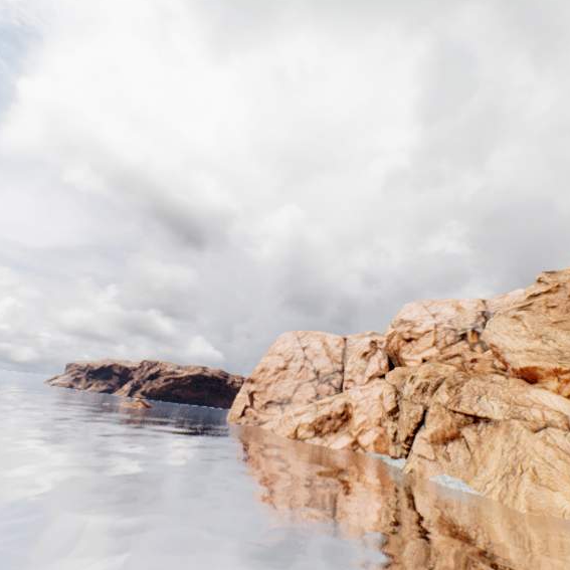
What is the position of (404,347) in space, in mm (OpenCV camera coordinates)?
(25409, 13385, 68353)

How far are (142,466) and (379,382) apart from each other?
51556mm

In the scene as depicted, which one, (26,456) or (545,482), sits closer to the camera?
(26,456)

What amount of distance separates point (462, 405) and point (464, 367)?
42.5ft

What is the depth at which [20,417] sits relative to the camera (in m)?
45.2

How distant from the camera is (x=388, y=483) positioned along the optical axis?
1300 inches

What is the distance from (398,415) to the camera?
48377 mm

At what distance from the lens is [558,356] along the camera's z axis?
41.3m

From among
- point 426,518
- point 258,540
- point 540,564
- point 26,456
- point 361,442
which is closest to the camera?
point 258,540

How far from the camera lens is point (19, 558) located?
12.3 metres

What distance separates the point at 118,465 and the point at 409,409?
38114mm

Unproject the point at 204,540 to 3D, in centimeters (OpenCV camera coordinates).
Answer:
(-388, 1238, 1562)

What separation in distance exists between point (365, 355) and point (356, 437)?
72.5 ft

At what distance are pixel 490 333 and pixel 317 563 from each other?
46487 millimetres

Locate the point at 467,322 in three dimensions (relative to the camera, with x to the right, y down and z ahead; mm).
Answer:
(37280, 7729, 65586)

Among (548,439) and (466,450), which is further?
(466,450)

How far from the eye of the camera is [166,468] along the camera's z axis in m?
27.8

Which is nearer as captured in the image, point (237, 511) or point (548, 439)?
point (237, 511)

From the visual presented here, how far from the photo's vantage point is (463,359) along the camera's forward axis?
55.0 meters

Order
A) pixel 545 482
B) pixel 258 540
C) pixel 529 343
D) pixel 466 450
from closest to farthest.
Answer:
pixel 258 540, pixel 545 482, pixel 466 450, pixel 529 343

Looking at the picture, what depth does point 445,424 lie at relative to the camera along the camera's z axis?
137ft

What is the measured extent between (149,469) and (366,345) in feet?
191

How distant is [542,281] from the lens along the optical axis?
45.5 metres
